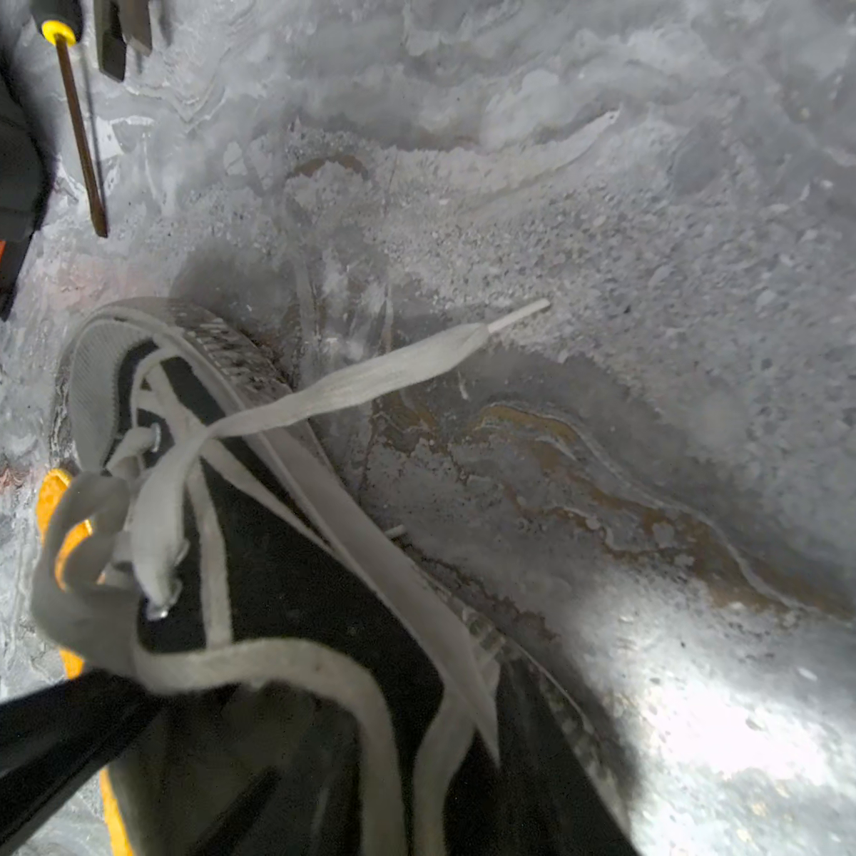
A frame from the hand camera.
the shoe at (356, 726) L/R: left
